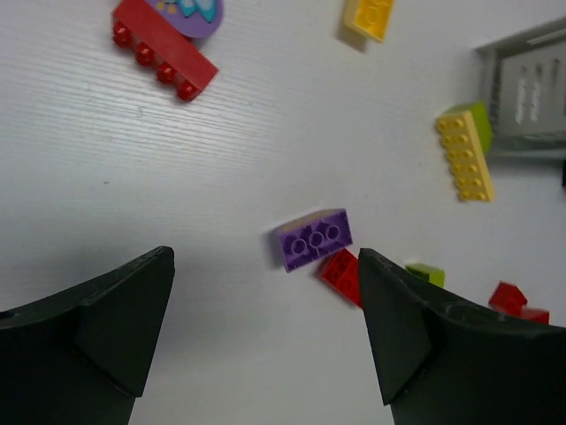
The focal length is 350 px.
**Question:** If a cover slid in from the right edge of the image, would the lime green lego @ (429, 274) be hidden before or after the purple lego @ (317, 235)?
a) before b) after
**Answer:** a

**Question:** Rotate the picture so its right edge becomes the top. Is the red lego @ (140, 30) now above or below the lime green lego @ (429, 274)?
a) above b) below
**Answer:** b

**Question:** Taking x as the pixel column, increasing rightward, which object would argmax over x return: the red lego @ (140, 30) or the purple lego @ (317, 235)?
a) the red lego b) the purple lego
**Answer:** b

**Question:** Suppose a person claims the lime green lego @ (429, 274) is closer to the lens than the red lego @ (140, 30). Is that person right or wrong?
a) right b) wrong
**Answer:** b

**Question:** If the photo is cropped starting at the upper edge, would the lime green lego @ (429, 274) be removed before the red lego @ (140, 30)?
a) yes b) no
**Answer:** b

